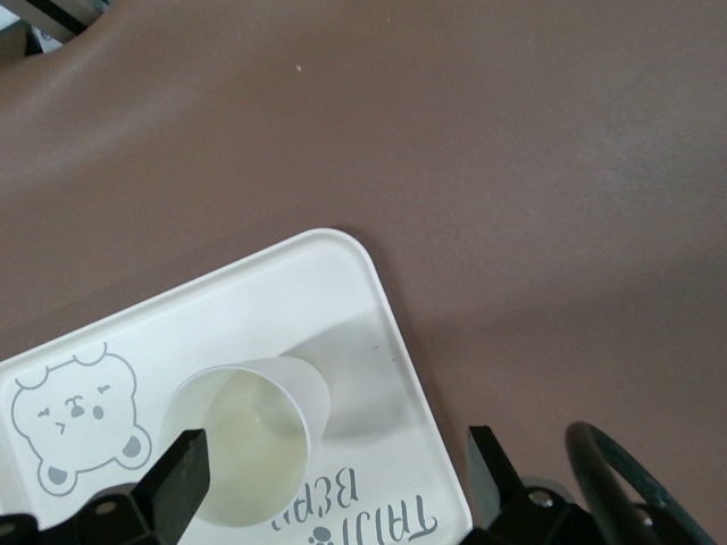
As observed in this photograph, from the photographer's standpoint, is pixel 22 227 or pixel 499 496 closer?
pixel 499 496

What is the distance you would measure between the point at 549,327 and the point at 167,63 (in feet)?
0.992

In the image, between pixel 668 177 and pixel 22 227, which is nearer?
pixel 668 177

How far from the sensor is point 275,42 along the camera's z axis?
0.287 m

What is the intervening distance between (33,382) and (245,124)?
23.9 centimetres

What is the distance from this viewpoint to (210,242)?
0.294m

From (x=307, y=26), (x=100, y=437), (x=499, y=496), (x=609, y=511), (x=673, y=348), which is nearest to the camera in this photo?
(x=609, y=511)

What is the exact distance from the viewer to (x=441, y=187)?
271 millimetres

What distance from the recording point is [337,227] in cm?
28.0

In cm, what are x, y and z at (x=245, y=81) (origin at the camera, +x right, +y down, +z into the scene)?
(-8.0, -12.8, 29.0)

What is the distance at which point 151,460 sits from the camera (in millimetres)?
299

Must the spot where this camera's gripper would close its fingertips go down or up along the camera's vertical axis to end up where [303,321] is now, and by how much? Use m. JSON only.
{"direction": "up", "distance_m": 0.029}

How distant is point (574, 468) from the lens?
105mm

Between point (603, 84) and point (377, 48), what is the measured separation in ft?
0.453

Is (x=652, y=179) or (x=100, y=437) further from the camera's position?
(x=100, y=437)

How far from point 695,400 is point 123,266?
36.9 centimetres

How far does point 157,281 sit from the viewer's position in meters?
0.300

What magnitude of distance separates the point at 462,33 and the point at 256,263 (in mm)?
194

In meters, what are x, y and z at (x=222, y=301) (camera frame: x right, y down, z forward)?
(-0.095, 0.018, 0.290)

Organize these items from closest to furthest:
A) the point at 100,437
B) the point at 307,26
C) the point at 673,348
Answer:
the point at 673,348 < the point at 307,26 < the point at 100,437

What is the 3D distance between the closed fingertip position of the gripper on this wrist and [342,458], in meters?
0.127

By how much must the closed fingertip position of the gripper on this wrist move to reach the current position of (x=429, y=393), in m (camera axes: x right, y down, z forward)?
(0.050, 0.014, 0.107)

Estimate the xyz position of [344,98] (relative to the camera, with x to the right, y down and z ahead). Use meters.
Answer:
(-0.014, -0.113, 0.280)

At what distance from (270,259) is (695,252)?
0.252 metres

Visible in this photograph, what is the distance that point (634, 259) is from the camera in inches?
9.99

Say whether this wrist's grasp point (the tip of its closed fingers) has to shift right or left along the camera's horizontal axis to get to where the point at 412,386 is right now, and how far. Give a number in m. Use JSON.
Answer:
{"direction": "right", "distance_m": 0.039}

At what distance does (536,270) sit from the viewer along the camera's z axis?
0.262 meters
